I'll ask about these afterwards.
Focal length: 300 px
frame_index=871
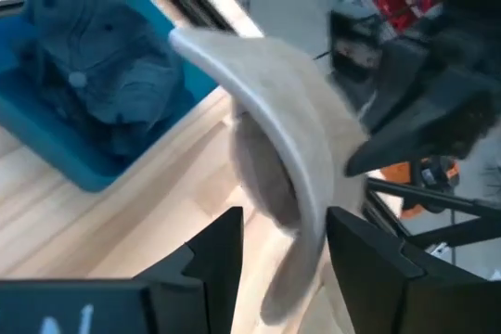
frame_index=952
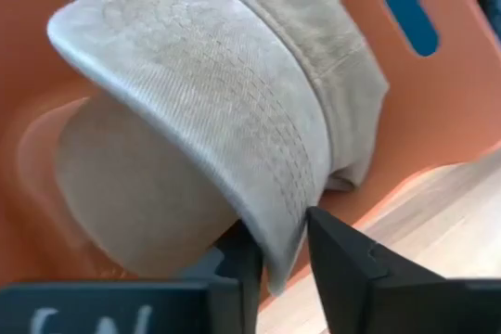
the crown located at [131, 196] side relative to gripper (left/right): left
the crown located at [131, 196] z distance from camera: 13 cm
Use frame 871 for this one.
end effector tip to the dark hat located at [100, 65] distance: 32 cm
